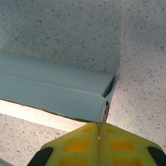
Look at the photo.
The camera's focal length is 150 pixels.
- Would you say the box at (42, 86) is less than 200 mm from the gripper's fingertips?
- Yes
